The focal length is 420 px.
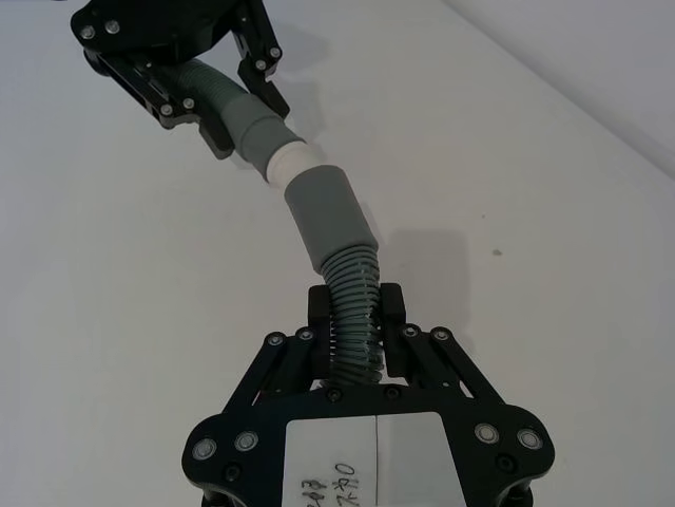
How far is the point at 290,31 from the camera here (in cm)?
33.7

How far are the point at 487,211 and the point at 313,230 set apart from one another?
0.395ft

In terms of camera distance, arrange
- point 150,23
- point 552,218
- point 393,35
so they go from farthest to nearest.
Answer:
point 393,35 → point 552,218 → point 150,23

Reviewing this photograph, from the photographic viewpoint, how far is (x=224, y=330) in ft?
0.692

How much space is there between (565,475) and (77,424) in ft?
0.714

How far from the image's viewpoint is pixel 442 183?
24.9 cm

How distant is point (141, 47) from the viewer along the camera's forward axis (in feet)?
0.541

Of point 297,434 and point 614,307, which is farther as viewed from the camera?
point 614,307

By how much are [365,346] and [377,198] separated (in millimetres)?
118

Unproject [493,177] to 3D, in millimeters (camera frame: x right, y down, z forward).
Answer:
(92, -45, 249)

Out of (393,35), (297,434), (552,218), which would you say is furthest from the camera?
(393,35)

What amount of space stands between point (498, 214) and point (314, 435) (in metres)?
0.179

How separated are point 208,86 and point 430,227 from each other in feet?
0.443

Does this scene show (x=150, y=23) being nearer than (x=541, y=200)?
Yes

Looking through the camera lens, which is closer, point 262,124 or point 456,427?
point 456,427

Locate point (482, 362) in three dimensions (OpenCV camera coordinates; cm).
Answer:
(6.8, 5.2, 19.6)

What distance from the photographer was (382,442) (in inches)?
3.90

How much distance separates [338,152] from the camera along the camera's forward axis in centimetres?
26.6

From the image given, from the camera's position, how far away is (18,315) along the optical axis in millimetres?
222

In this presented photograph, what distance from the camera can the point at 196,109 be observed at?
0.174 m

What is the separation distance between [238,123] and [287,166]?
2.7 centimetres

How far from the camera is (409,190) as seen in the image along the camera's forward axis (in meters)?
0.248

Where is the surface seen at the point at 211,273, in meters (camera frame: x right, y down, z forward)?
(-0.070, 0.011, 0.228)
